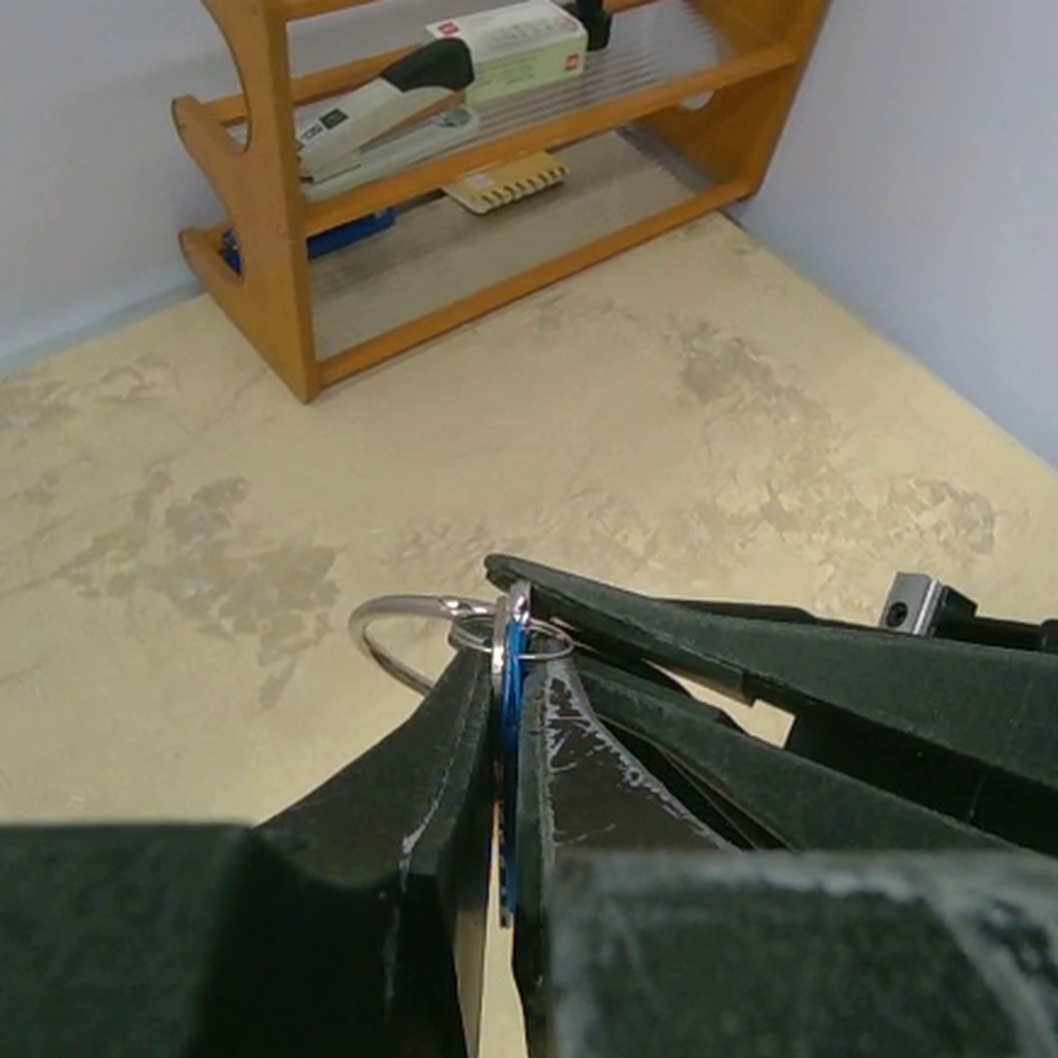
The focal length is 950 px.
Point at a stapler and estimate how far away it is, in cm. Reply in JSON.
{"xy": [405, 117], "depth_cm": 61.1}
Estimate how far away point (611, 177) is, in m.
0.897
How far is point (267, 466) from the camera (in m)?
0.656
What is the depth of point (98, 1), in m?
0.592
